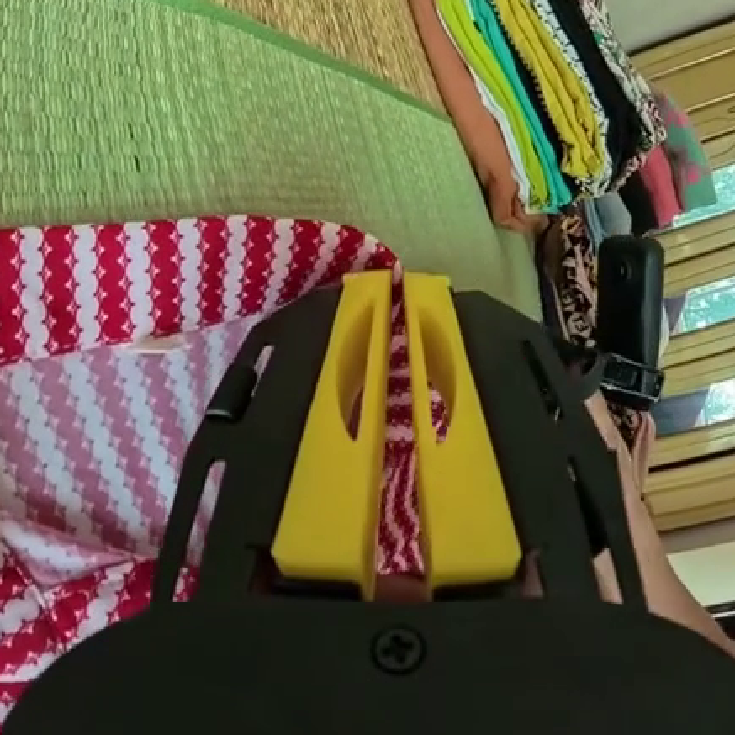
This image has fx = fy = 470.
Query: What's the as-the-crow-flies distance from pixel (x=24, y=443) to pixel (x=192, y=137)?
[1] 16.5 centimetres
[2] 5.5 centimetres
[3] 9.5 centimetres
Result: 1
Query: What's the distance to pixel (x=9, y=374) from the camera position?
[1] 7.1 centimetres
[2] 12.5 centimetres
[3] 21.9 centimetres
Result: 2
Query: Give me the depth of pixel (x=555, y=695).
[1] 4.6 centimetres
[2] 10.0 centimetres
Result: 1
Query: Could you estimate how far pixel (x=490, y=698) is from the camera?
[1] 8.6 centimetres
[2] 4.7 centimetres
Result: 2
Query: Find the depth of pixel (x=148, y=147).
[1] 9.3 centimetres
[2] 18.9 centimetres
Result: 2
Query: Please identify which of pixel (x=192, y=137) and pixel (x=24, y=443) is nearest the camera.
[1] pixel (x=192, y=137)
[2] pixel (x=24, y=443)
Result: 2
Query: At what distance from the camera does pixel (x=0, y=108) appear?
[1] 8.1 centimetres
[2] 5.2 centimetres
[3] 20.0 centimetres
[4] 12.7 centimetres
Result: 4
